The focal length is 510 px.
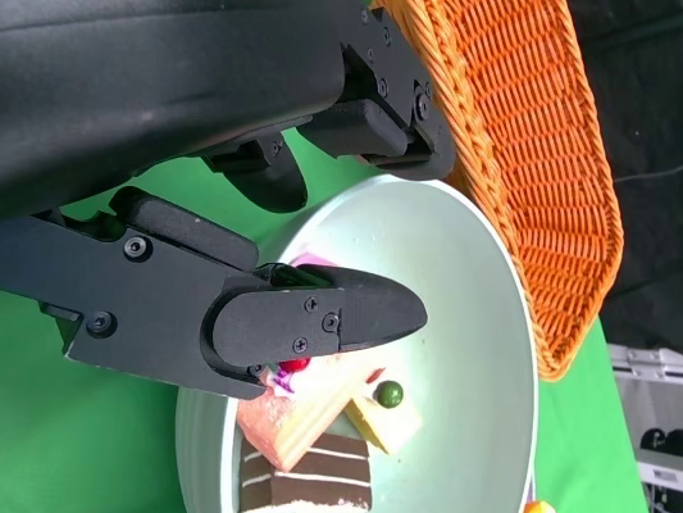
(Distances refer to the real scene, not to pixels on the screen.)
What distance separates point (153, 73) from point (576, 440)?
22.94 inches

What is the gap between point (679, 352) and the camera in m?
0.94

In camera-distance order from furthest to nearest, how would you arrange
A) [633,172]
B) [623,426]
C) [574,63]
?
[633,172] > [623,426] > [574,63]

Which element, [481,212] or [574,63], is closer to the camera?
[481,212]

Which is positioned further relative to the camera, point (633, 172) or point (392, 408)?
point (633, 172)

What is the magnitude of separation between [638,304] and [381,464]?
841 mm

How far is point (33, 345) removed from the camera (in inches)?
7.78

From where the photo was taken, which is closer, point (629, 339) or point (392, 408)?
point (392, 408)

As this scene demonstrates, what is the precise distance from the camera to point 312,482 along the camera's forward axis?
0.781 ft

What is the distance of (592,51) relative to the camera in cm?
78.4

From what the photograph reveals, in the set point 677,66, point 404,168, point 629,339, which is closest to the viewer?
point 404,168

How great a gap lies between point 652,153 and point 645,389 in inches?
55.72

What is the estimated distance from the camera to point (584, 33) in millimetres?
783

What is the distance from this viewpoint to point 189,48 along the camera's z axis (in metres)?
0.07

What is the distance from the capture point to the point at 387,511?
28.7 cm

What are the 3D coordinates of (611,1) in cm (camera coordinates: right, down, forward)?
(41.9, -39.4, 74.2)

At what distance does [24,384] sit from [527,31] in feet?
1.30

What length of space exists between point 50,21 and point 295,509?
22.4 centimetres

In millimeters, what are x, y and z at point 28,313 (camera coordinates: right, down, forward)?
(-121, 22, 197)

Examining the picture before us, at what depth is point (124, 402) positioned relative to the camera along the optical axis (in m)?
0.22

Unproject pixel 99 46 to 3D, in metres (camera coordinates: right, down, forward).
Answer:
(-0.032, -0.028, 0.065)

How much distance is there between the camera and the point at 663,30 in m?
0.71

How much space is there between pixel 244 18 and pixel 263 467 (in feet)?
0.66
